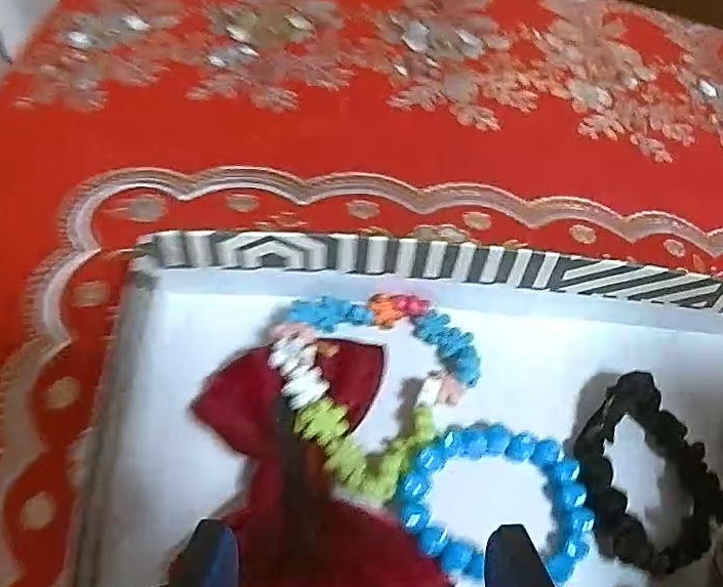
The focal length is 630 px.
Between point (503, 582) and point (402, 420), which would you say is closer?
point (503, 582)

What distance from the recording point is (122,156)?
28.1cm

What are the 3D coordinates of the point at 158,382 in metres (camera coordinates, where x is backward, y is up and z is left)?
(-0.209, -0.029, 0.070)

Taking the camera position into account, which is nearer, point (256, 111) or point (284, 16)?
point (256, 111)

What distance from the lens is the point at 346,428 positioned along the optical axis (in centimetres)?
18.7

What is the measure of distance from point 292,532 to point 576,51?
0.345 metres

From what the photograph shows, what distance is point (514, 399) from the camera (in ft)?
0.711

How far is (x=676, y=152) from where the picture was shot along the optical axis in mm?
325

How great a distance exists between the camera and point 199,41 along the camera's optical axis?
13.54 inches

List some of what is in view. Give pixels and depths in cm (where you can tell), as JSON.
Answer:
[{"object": "multicoloured bead necklace", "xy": [367, 377]}, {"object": "black bracelet", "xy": [649, 490]}, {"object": "red bow", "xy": [326, 520], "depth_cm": 17.4}, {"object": "blue bead bracelet", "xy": [495, 490]}]

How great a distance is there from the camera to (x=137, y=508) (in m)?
0.182

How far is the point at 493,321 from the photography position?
235mm

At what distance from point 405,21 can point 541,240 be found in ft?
0.614

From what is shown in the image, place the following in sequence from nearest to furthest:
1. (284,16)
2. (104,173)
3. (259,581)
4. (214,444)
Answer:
(259,581) < (214,444) < (104,173) < (284,16)

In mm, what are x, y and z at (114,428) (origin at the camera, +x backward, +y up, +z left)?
(-176, -39, 74)

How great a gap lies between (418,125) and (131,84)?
0.155 metres

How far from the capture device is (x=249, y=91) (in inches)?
12.42

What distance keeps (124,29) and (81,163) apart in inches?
5.09
